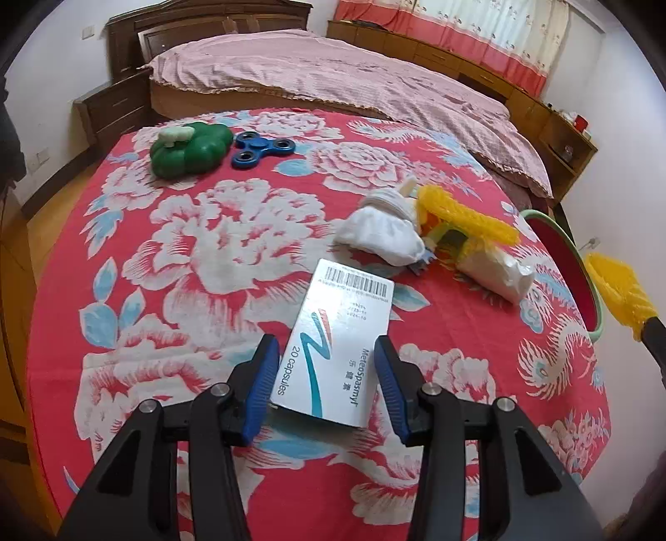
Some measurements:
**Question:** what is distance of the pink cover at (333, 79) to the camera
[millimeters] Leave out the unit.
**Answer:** 679

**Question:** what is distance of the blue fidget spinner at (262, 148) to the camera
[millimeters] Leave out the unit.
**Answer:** 236

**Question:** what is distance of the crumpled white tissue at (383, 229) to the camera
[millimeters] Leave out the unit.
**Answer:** 161

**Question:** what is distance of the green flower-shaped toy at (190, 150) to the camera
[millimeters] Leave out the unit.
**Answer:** 194

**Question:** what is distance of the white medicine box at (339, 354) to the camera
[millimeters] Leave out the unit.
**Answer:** 120

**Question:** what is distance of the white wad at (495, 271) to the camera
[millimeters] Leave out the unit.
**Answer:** 171

